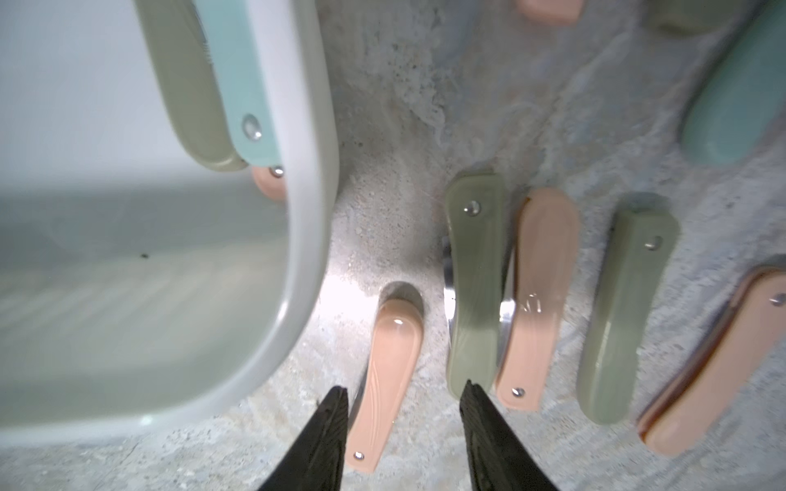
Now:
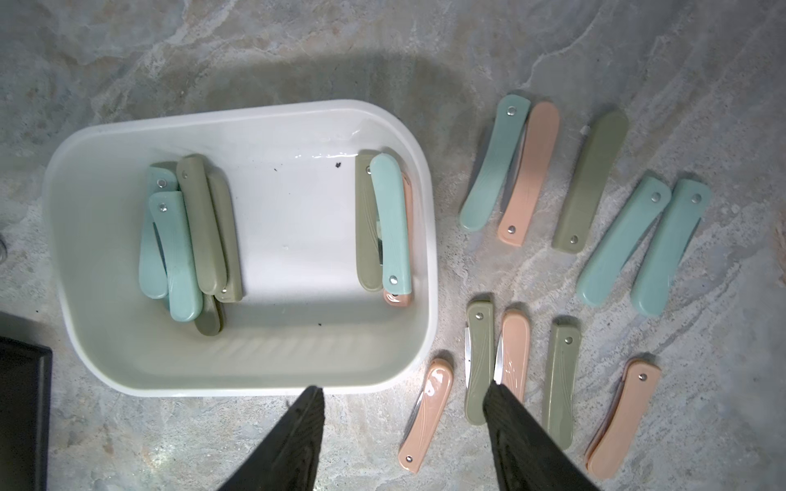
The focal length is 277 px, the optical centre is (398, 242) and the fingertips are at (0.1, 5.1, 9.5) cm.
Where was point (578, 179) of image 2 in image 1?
out of view
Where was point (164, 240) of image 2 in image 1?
out of view
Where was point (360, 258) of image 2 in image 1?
[173, 89]
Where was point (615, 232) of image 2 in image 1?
out of view
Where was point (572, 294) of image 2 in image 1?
[670, 147]
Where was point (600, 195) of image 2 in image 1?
out of view
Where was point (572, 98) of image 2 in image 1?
out of view
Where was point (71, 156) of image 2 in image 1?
out of view
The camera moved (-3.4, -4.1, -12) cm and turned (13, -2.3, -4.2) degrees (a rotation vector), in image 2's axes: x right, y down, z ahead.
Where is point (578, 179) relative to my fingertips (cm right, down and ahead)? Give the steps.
Same point in image 1: out of view, so can't triangulate
Depth by eye ≈ 20.4 cm
Right of the camera ≈ 13.2 cm
Down from the camera ≈ -4.4 cm
From the fingertips = (right, down, depth) - fingertips = (13.2, -4.4, 20.4) - (0.1, 5.1, 9.5) = (13.1, -9.5, 10.9) cm
Between the fingers? no
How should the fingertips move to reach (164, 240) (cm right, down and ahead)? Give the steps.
Same point in image 1: out of view, so can't triangulate
Depth by eye ≈ 21.2 cm
Right of the camera = (x - centre x) · depth / focal length = (164 - 398) · 21.2 / 277 = -17.9 cm
Down from the camera = (y - centre y) · depth / focal length = (240 - 242) · 21.2 / 277 = -0.2 cm
From the fingertips = (right, down, depth) - fingertips = (-17.9, -0.2, 21.2) - (0.1, 5.1, 9.5) = (-18.0, -5.3, 11.7) cm
Between the fingers? no
